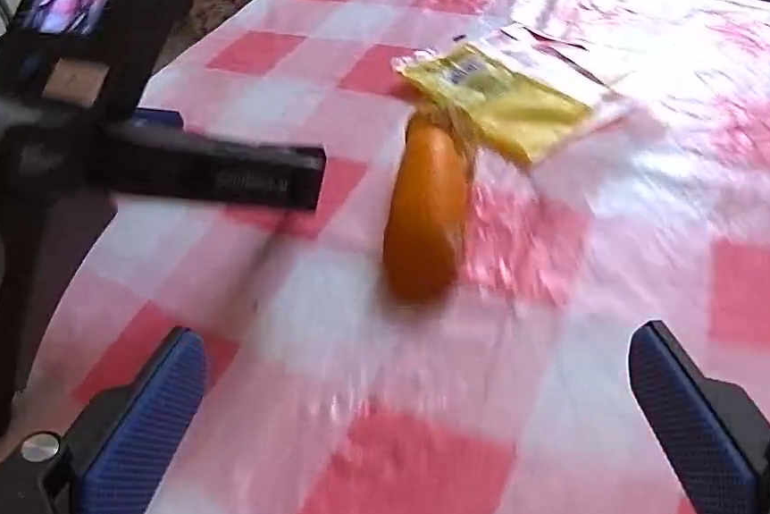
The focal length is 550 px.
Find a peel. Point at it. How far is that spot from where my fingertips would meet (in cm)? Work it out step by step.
Where the fingertips would meet: pixel (422, 334), depth ≈ 12.9 cm
Peel: pixel (425, 210), depth ≈ 21.4 cm
Ahead = object depth - fingertip depth = 21.4 - 12.9 = 8.5 cm
Right of the fingertips ≈ 0.2 cm
Down from the fingertips ≈ -2.6 cm
Distance = √(ahead² + right² + down²) = √(8.5² + 0.2² + (-2.6)²) = 8.9 cm
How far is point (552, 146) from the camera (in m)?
0.266
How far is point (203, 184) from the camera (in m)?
0.169
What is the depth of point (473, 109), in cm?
29.1
